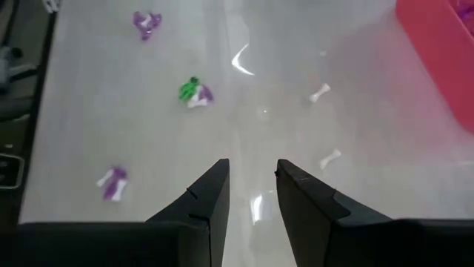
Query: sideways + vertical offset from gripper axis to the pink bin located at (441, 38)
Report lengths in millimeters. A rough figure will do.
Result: Approximately 164 mm to the right and 59 mm up.
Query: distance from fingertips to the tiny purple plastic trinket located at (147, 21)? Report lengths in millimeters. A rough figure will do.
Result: Estimated at 348 mm.
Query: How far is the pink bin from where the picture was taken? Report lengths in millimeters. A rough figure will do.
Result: I'd estimate 201 mm.
